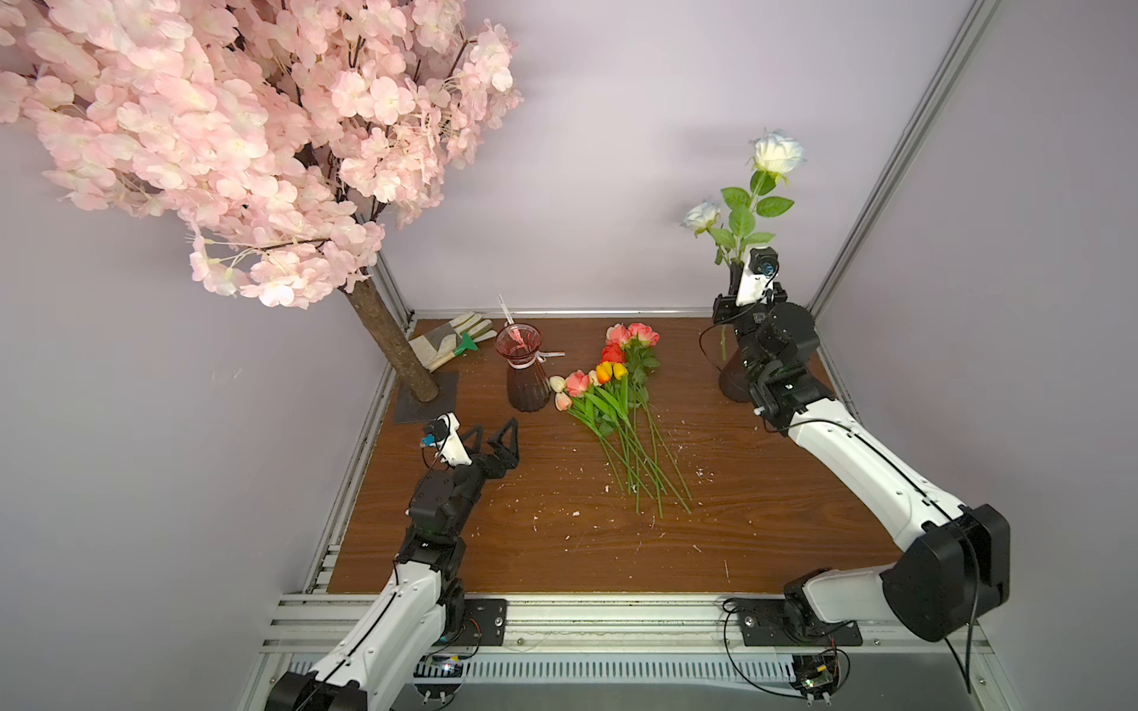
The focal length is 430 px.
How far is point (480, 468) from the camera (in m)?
0.727
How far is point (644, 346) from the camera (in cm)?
112.4
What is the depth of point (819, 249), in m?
1.091
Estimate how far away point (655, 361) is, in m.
1.108
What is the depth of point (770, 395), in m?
0.580
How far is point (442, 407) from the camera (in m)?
1.056
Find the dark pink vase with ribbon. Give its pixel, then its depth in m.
(528, 388), 0.965 m
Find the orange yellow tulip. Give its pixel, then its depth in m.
(607, 372), 1.051 m
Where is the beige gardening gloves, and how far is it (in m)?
(427, 347), 1.168 m
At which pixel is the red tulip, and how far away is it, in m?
(614, 352), 1.082 m
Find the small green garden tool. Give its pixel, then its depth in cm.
(467, 343), 112.8 cm
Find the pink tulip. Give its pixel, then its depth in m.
(578, 382), 1.030 m
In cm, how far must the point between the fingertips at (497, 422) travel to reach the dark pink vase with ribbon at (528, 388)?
16.8
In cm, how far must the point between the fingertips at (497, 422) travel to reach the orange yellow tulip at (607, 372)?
33.8
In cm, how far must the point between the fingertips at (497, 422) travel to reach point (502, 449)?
10.0
